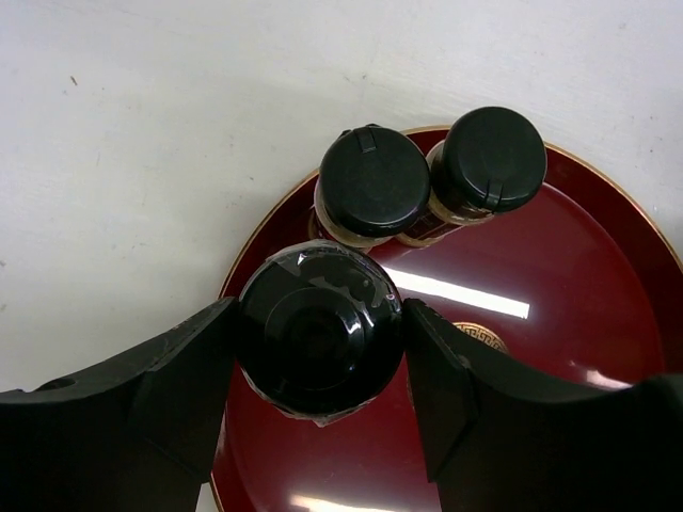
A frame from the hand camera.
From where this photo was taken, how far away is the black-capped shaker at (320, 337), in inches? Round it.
5 in.
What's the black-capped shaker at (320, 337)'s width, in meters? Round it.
0.06 m.
